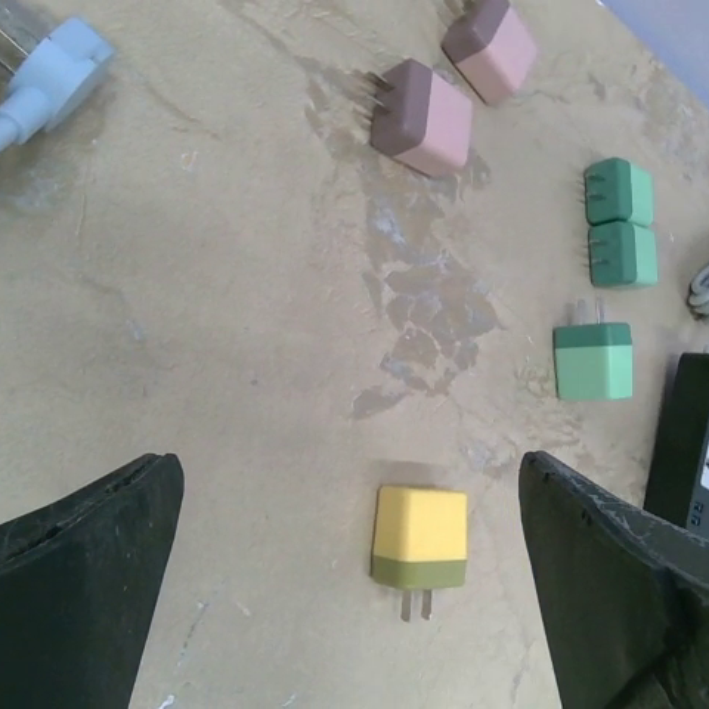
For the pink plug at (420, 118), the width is 5.0 centimeters.
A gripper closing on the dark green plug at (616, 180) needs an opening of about 4.7 centimeters.
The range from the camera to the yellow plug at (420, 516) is 28.6 centimeters.
